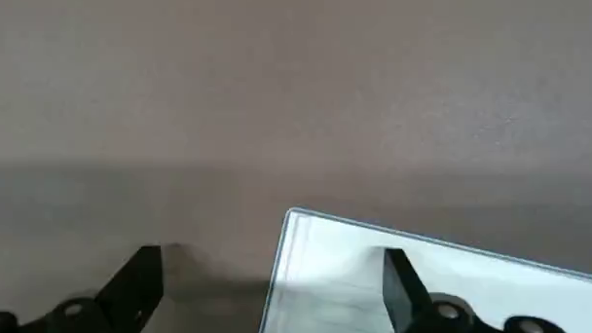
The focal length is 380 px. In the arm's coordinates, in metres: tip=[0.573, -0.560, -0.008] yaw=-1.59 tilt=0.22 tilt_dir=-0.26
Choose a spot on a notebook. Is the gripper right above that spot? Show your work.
Notebook: at (324, 312)
Going straight down, the gripper lands at: (274, 252)
Offset right in the picture ≈ 0.019 m
Offset up in the picture ≈ -0.020 m
Picture right, in the arm's axes = (cos(yaw), sin(yaw)) = (cos(-1.59), sin(-1.59)) = (-0.019, -1.000)
Picture up, in the arm's axes = (-sin(yaw), cos(yaw)) = (1.000, -0.019)
Move = offset right * picture right + offset up * picture up = 0.019 * (-0.019, -1.000) + (-0.020) * (1.000, -0.019) = (-0.020, -0.019) m
Goal = tip + move = (0.573, -0.560) + (-0.020, -0.019) = (0.553, -0.579) m
Distance to move = sqrt((-0.020)^2 + (-0.019)^2) = 0.028 m
Lined up (within 0.02 m)? 0.028 >= 0.02, so no
